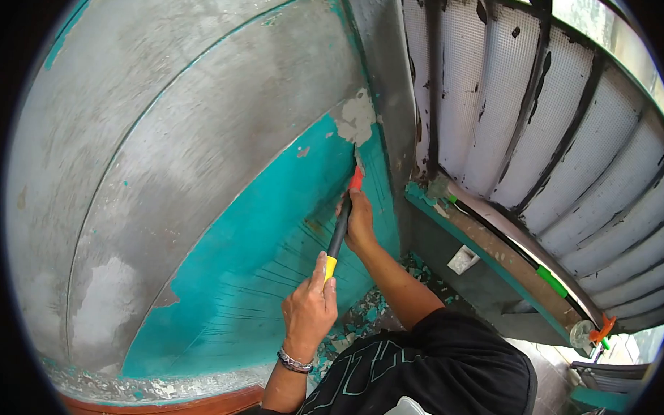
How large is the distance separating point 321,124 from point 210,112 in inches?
7.70

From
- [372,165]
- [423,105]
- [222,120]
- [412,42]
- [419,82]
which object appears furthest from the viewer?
[372,165]

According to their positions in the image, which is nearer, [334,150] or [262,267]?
[334,150]

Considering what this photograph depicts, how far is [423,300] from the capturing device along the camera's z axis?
1.210 ft

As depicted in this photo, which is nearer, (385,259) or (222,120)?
(222,120)

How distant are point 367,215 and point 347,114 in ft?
0.638

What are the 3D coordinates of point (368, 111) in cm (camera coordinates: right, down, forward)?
(7.3, -19.9, 42.4)

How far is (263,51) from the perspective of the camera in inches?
8.87

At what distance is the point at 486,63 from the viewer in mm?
228

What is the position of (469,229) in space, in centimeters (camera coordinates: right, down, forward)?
(40.7, 6.5, 56.6)

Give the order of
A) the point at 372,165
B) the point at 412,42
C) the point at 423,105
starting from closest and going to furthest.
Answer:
the point at 412,42 → the point at 423,105 → the point at 372,165

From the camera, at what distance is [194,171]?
10.40 inches

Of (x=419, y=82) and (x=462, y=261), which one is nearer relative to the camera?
(x=419, y=82)

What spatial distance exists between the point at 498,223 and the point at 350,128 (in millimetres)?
478

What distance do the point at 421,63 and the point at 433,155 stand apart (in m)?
0.286

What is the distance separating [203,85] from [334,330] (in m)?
1.542

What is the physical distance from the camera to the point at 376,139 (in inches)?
19.74

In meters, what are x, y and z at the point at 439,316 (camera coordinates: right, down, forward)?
(0.182, 0.188, 0.316)

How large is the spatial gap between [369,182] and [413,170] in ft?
0.608

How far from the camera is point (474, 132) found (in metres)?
0.360

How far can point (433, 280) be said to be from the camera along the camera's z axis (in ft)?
4.341

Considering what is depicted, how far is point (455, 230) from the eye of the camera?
61.1cm

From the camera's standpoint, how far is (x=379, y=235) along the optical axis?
2.855 ft
